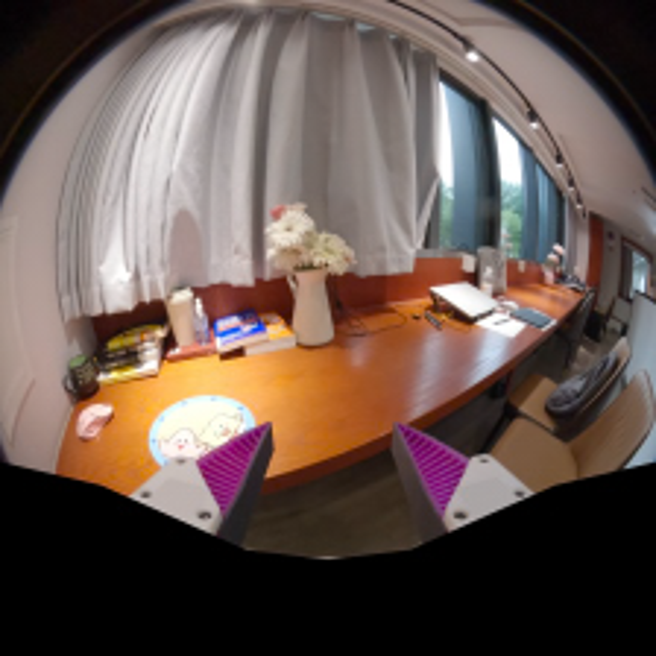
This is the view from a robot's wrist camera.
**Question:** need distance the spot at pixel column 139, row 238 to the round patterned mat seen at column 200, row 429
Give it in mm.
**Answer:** 470 mm

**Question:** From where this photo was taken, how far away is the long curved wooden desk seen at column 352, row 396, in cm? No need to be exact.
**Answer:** 52 cm

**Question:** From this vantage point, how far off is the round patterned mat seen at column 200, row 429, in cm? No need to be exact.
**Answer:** 41 cm

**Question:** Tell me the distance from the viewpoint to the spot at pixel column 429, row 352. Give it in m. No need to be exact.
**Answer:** 0.69 m

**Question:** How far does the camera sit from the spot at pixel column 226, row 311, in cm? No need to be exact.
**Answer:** 82 cm

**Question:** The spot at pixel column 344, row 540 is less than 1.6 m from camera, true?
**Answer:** yes

